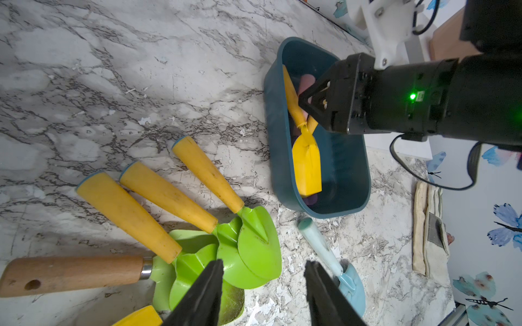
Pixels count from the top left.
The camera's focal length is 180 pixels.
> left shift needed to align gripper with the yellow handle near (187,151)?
yes
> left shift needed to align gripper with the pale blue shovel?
no
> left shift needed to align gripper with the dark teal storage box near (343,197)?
no
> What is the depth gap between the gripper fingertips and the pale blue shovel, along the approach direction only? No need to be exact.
5 inches
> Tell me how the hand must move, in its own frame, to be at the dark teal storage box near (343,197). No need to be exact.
right 5 inches, down 4 inches, forward 8 inches
